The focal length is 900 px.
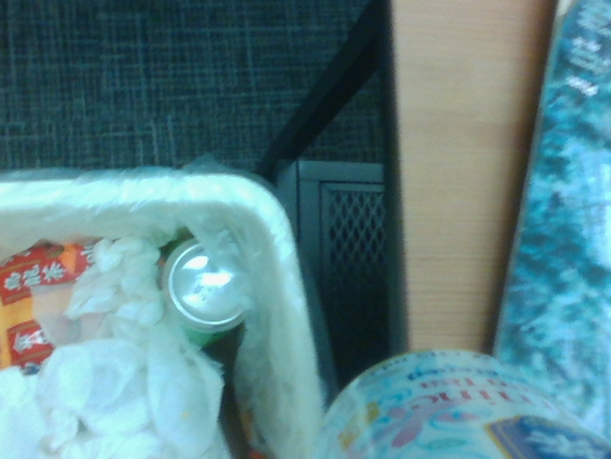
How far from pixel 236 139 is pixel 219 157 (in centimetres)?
2.7

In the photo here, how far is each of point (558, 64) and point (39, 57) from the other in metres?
0.65

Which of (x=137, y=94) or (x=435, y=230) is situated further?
(x=137, y=94)

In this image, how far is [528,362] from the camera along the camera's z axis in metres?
0.43

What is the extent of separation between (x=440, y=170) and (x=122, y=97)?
59.6 centimetres

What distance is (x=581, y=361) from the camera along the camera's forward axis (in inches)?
17.02

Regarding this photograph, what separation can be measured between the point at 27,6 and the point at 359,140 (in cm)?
40.0

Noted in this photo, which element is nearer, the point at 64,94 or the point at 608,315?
the point at 608,315

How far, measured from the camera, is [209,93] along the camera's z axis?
38.94 inches

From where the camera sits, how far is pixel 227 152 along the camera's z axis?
0.99 meters

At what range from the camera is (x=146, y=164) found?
965 mm

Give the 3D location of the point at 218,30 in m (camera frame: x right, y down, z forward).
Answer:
(-0.097, -0.223, 0.999)

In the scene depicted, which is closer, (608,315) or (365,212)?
(608,315)

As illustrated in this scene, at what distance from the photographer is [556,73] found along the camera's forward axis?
45.3cm

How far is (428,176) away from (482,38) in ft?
0.27

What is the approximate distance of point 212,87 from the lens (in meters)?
0.99

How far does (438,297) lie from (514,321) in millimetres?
36

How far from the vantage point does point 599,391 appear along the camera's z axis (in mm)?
431

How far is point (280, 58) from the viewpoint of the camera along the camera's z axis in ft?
3.32

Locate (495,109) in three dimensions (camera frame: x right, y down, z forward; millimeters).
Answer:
(95, -61, 458)

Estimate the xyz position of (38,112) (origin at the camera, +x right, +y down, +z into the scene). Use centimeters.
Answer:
(-28.4, -12.4, 94.5)
